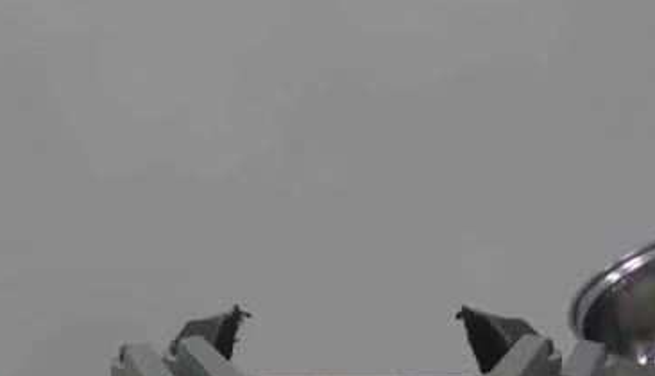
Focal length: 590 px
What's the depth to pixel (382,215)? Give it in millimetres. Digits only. 669
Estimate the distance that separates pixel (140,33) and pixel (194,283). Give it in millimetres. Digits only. 295
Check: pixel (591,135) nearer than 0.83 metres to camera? yes
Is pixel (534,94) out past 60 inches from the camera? no
